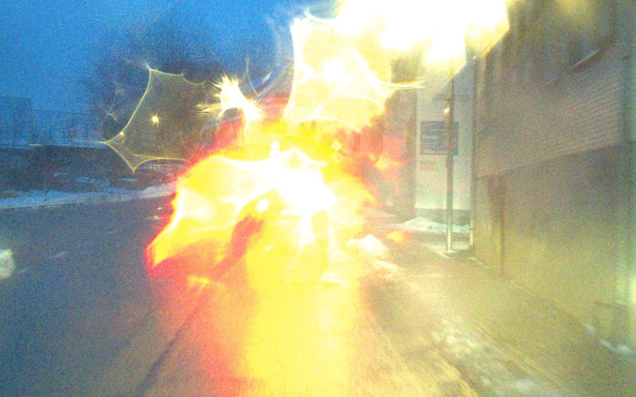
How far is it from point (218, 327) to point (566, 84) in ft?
16.5

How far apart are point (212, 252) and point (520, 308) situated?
29.9 ft

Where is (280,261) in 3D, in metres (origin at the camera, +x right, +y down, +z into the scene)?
(-0.80, 1.28, 17.30)

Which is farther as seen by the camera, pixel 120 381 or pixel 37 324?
pixel 37 324

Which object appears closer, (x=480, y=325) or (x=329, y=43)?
(x=480, y=325)

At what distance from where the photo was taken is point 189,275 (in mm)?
13979

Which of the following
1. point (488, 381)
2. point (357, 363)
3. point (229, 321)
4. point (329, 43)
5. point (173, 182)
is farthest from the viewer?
point (329, 43)

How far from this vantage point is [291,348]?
7.97m

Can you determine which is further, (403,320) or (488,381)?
(403,320)

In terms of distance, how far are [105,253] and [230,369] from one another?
10305mm

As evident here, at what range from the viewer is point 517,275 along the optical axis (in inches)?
483

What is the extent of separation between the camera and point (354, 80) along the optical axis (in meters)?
52.7

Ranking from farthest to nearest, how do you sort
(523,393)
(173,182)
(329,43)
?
(329,43), (173,182), (523,393)

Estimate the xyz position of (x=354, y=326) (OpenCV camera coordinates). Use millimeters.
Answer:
(413, 1368, 9197)

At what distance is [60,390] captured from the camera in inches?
249

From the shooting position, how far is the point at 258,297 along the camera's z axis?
36.7ft

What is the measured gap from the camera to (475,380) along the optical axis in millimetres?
6861

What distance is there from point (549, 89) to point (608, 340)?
400cm

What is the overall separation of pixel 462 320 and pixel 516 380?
2.40m

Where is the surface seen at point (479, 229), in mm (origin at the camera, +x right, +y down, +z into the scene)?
(3105, 564, 15726)

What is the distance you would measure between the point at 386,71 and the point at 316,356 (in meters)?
40.6

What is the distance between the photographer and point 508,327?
8.48m

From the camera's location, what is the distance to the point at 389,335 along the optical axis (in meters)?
8.57
